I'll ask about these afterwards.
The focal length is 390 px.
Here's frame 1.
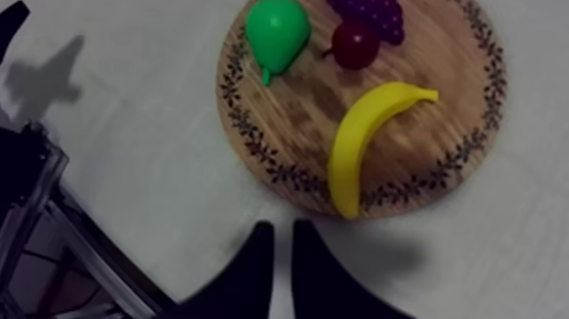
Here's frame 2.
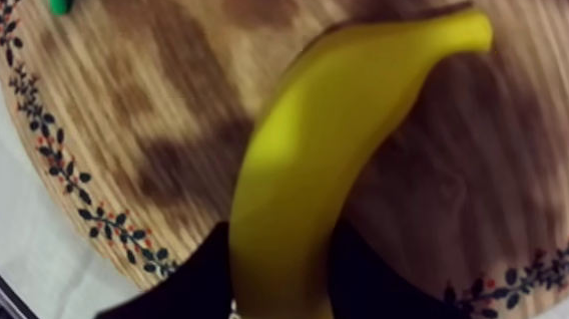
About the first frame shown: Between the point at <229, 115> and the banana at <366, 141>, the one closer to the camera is the banana at <366, 141>.
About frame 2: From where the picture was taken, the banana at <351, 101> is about 101 mm away.
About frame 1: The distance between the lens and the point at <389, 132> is 367 mm.
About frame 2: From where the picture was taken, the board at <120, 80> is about 142 mm away.
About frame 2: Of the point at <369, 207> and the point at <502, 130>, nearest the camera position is the point at <502, 130>.
